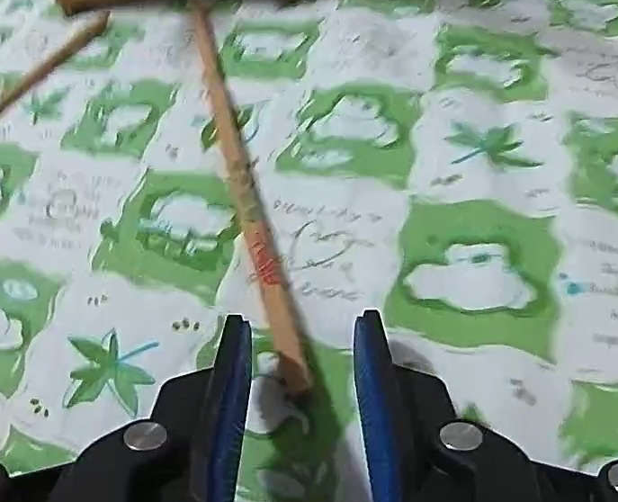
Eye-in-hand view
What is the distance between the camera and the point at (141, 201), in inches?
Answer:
7.0 in.
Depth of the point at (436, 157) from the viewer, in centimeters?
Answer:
16.7 cm.
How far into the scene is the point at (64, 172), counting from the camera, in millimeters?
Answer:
192 mm.
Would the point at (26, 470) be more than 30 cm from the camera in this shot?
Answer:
No.
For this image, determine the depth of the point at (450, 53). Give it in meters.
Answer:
0.197 m.
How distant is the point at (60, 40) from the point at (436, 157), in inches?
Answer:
8.2 in.
